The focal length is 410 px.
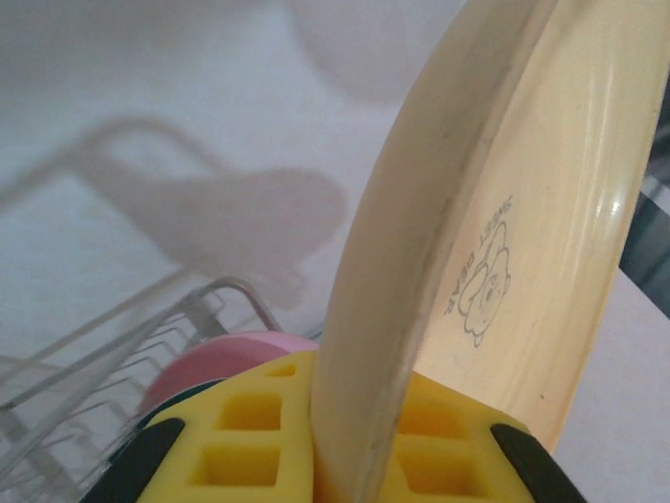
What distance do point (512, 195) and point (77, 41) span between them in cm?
32.2

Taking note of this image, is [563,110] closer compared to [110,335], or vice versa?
[563,110]

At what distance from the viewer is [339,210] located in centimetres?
58.1

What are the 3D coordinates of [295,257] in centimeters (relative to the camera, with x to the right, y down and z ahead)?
(-5.8, 1.2, 63.2)

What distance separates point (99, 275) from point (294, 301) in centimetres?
33.7

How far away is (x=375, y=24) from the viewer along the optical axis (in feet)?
1.23

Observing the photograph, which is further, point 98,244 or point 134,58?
point 98,244

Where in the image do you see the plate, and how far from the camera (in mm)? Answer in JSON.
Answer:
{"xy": [503, 211], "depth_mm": 132}

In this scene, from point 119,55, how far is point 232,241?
0.27 metres

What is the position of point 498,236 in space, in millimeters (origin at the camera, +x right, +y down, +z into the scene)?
(54, -4, 134)

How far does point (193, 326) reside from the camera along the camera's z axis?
507 mm

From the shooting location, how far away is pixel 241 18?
0.33m

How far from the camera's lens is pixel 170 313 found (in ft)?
1.59

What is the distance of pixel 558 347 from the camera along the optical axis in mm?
185

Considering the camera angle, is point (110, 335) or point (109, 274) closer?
point (109, 274)

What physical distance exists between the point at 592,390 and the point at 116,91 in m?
0.81

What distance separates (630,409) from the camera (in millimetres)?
666

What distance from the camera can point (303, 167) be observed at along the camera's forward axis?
48.4 cm
